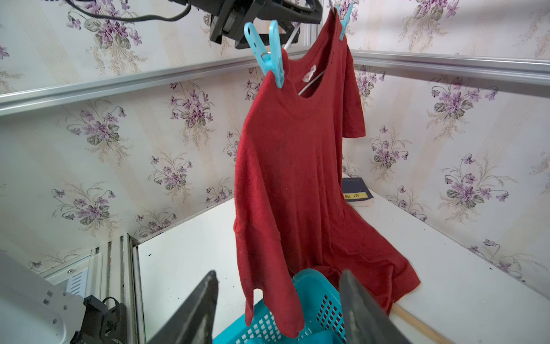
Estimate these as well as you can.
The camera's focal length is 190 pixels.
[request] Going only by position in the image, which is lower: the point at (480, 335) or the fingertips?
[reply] The point at (480, 335).
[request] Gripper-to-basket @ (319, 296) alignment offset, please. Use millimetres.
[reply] Right by 76 millimetres; down by 261 millimetres.
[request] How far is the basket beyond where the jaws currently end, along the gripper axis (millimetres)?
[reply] 157 millimetres.
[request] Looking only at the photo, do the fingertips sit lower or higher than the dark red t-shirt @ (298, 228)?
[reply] Lower.
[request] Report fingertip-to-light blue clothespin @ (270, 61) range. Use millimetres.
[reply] 159 millimetres.
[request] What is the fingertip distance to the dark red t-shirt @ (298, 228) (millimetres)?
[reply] 253 millimetres.
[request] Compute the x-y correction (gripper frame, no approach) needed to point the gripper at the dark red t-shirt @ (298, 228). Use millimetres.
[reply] Right by 36 millimetres; down by 150 millimetres.
